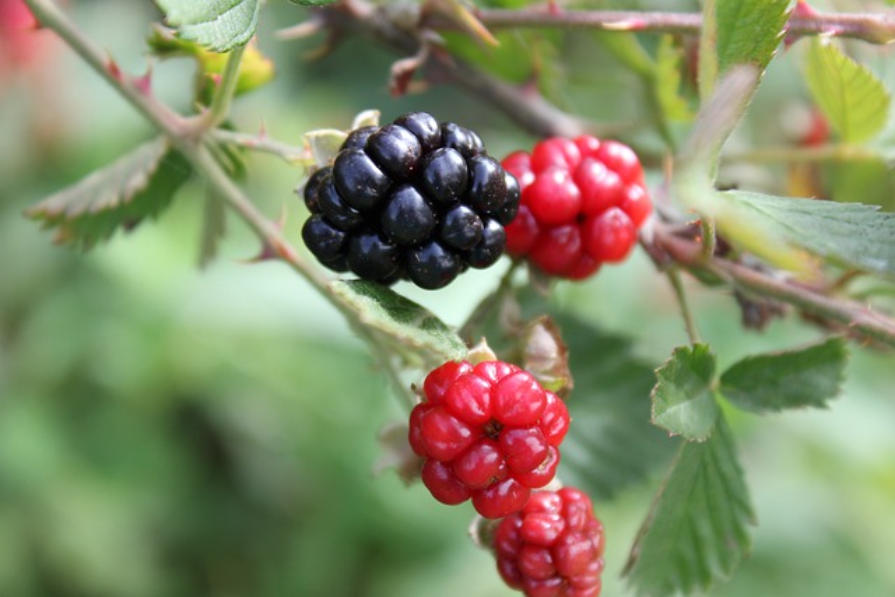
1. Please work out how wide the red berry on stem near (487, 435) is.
I'd put it at 0.015 m.
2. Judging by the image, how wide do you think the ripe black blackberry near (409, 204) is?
I'd say 0.017 m.
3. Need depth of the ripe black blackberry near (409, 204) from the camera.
Approximately 0.148 m.
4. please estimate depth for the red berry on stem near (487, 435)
About 0.147 m.
